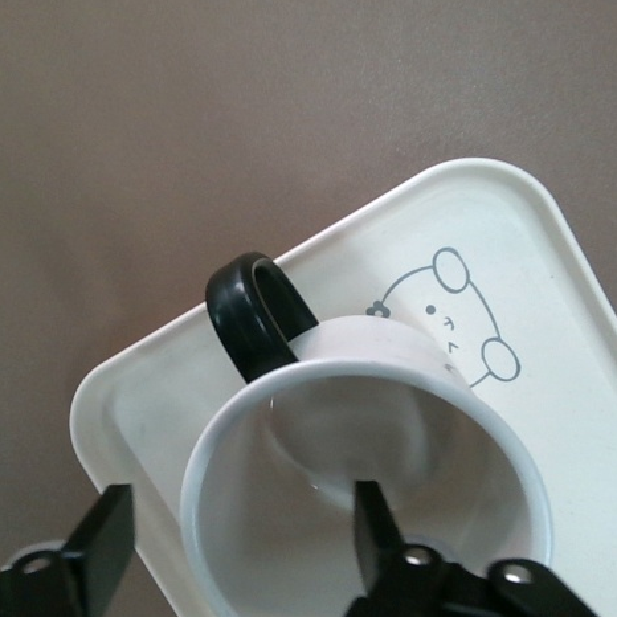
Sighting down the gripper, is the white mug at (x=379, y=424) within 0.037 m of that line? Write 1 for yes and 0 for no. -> 0
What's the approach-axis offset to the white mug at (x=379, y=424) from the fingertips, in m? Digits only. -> 0.05
